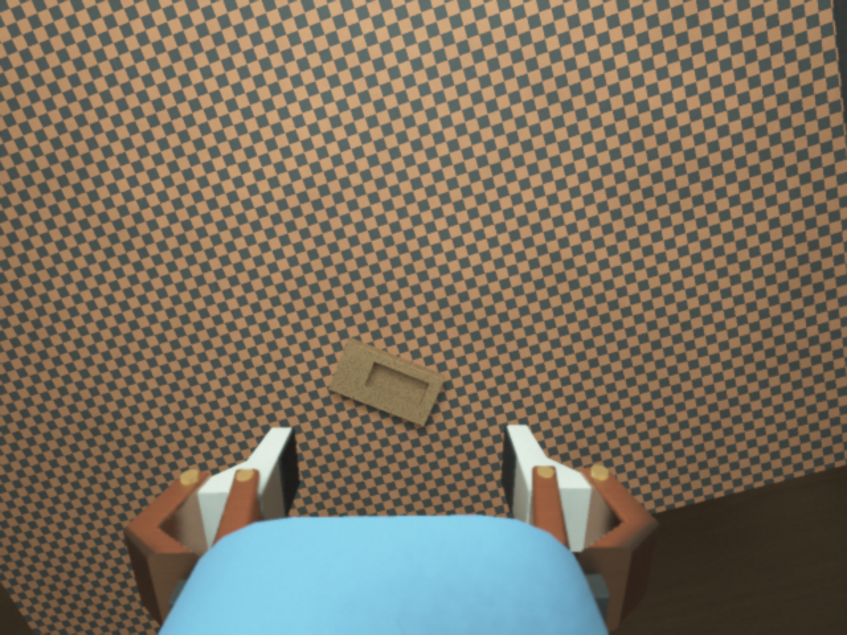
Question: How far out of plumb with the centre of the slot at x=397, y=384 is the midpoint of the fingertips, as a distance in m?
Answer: 0.056

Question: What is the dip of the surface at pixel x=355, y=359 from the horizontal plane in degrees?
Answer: 0

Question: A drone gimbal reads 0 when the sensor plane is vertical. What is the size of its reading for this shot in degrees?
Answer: 76

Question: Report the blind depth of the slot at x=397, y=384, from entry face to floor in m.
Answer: 0.009

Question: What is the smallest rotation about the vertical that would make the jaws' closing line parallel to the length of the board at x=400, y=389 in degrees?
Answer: 23

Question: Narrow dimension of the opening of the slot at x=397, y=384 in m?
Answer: 0.022

